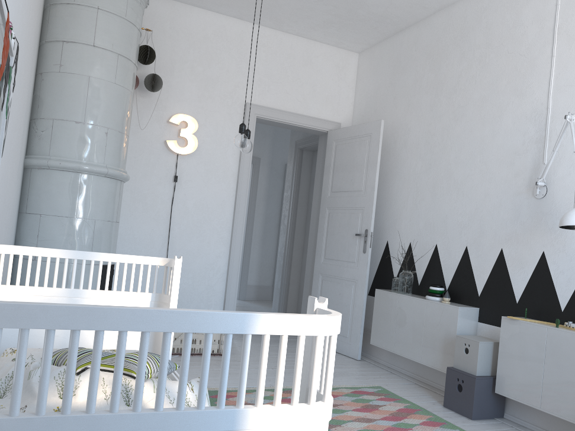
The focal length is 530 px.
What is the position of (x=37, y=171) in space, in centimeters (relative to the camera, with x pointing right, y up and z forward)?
(-173, 30, 363)

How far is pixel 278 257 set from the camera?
662 centimetres

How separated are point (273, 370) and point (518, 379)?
1.63 metres

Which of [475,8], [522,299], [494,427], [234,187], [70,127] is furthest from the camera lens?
[234,187]

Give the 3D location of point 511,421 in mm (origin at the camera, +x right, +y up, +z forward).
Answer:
(1343, -1231, 3125)

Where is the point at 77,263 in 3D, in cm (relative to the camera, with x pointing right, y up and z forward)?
(-146, -34, 364)

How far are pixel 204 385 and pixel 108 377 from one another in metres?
0.74

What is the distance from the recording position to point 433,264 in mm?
3983

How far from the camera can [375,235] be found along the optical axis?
4727 mm

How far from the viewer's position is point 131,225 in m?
4.45

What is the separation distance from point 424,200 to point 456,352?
4.29 feet

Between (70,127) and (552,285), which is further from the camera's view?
(70,127)

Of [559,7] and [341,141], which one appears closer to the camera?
[559,7]

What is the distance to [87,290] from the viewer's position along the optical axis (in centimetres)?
200

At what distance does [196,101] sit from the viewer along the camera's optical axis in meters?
4.69

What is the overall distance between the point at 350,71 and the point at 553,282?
3094 mm

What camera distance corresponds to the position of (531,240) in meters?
3.21

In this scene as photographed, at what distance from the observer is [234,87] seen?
15.9 ft

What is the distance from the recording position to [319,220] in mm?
5123

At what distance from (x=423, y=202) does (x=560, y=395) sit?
1.82 meters

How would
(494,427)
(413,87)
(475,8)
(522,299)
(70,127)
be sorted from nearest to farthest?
(494,427) → (522,299) → (70,127) → (475,8) → (413,87)

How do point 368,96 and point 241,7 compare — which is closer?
point 241,7

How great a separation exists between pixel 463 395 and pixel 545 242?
104cm
